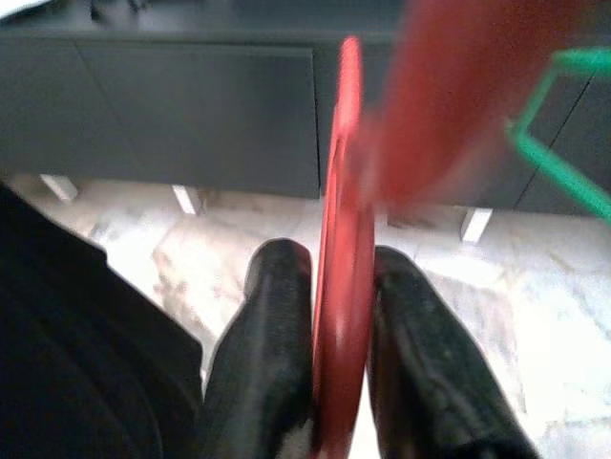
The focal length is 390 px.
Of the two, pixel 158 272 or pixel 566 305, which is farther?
pixel 158 272

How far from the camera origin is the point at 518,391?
760 mm

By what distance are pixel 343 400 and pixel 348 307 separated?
17 mm

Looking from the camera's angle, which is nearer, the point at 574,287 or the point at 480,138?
the point at 480,138

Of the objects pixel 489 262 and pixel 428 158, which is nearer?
pixel 428 158

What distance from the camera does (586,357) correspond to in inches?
31.10

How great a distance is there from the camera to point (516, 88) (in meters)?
0.071

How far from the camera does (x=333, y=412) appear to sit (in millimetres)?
71

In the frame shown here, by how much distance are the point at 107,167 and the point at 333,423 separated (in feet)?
2.973

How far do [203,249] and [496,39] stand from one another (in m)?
1.003

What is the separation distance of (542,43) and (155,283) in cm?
101.6

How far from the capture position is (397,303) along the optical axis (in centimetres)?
7.2

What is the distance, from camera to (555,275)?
2.944 ft

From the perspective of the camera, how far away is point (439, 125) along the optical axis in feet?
0.256

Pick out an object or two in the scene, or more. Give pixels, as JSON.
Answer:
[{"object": "red hanger", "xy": [344, 249]}]

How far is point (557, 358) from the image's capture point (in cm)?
79.2

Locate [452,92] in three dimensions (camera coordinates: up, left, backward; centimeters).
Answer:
(2.5, -2.6, -7.1)

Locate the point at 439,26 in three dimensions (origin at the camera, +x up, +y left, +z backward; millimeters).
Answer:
(35, -23, -66)
